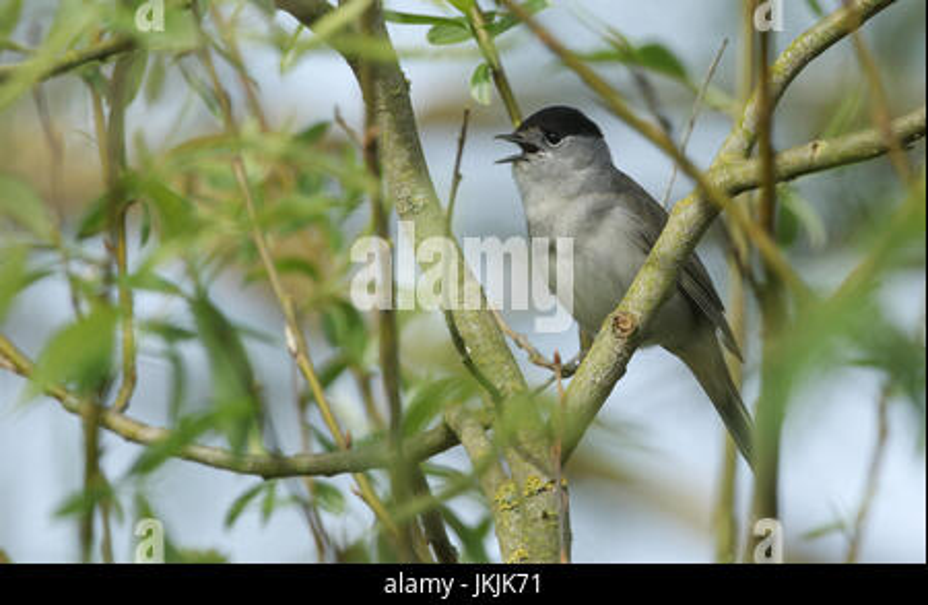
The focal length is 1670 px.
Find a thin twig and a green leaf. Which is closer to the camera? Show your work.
Thin twig: pixel (285, 306), depth ~ 57.2 cm
Green leaf: pixel (227, 372), depth ~ 47.7 cm
Depths: 47.7 < 57.2
Closer: green leaf
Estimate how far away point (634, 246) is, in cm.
84.4
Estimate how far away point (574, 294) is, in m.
0.823
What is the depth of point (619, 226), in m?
0.852
